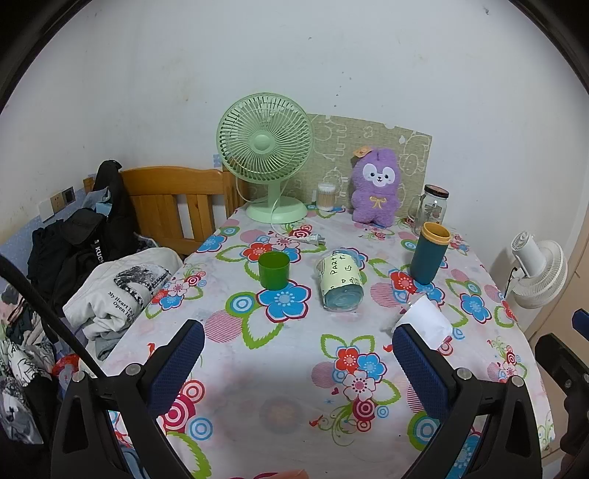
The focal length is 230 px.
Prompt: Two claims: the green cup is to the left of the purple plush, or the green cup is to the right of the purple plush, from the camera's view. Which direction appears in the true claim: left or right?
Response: left

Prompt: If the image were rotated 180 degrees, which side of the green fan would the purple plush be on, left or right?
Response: left

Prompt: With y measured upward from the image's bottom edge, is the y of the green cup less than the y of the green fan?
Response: yes

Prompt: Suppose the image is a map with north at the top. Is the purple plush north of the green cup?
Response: yes

